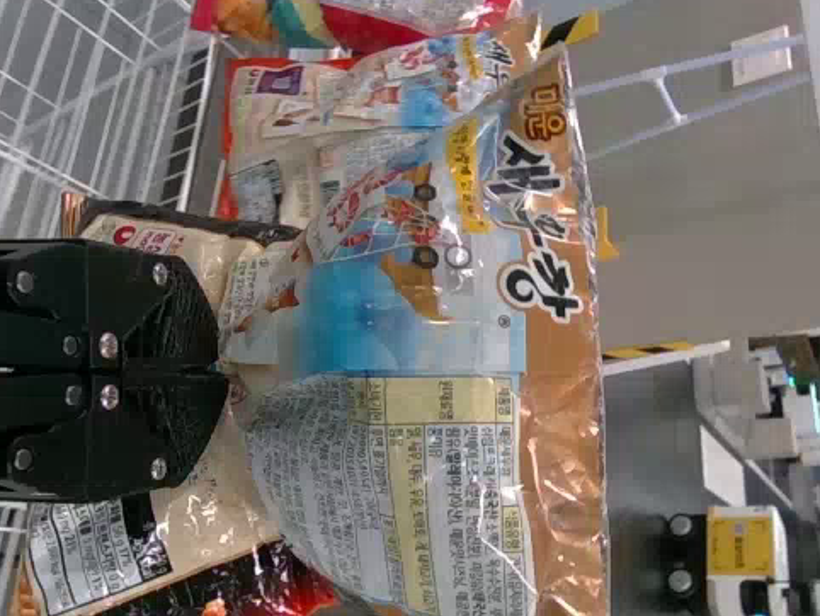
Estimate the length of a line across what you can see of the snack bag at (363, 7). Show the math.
Physical size ≈ 21.8 cm
Edge pixels: (194, 7), (519, 7)
Size in pixels = 519 - 194 = 325 px
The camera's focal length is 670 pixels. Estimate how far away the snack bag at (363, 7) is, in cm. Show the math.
Depth = focal length * physical size / size in pixels = 670 * 21.8 / 325 = 44.9 cm
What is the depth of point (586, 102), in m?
1.659
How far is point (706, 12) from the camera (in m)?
1.587
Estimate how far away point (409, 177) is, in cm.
16.8
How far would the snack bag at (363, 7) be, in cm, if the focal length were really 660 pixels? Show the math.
Depth = focal length * physical size / size in pixels = 660 * 21.8 / 325 = 44.3 cm
